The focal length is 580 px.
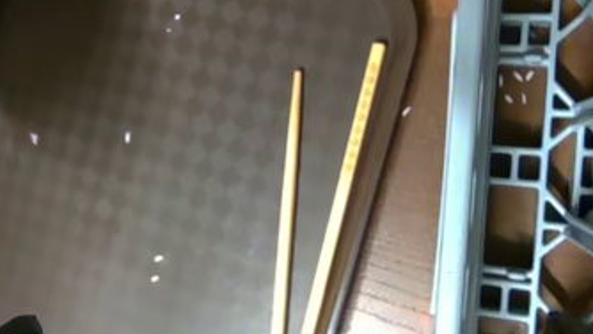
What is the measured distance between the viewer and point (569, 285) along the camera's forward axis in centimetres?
29.3

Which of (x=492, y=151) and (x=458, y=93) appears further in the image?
(x=492, y=151)

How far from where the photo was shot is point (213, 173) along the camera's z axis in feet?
1.153

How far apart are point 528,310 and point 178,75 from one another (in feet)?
0.786

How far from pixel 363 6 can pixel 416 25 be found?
33mm

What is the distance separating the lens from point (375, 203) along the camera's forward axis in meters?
0.324

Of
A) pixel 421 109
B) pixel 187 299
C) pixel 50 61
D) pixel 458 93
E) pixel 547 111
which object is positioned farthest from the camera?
pixel 50 61

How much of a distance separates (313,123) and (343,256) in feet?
0.254

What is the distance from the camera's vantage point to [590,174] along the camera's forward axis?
279mm

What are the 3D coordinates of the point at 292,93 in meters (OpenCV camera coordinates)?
(-0.002, -0.043, 0.336)

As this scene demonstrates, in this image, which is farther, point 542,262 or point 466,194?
point 542,262

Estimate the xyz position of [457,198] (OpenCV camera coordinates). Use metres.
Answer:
(0.060, 0.011, 0.215)

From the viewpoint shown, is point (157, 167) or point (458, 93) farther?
point (157, 167)

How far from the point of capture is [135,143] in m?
0.368

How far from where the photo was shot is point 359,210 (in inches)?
12.68

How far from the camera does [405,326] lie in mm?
320

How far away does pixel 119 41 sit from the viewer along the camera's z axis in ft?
1.217

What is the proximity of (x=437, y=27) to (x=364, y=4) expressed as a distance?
0.140ft

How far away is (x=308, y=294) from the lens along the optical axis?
333mm

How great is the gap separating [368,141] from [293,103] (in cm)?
4.9

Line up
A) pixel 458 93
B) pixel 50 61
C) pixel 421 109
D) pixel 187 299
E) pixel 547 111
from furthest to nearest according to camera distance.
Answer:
pixel 50 61 > pixel 187 299 > pixel 421 109 > pixel 547 111 > pixel 458 93

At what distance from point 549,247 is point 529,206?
23 millimetres

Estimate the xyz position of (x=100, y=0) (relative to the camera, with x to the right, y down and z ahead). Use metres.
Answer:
(-0.129, -0.109, 0.375)
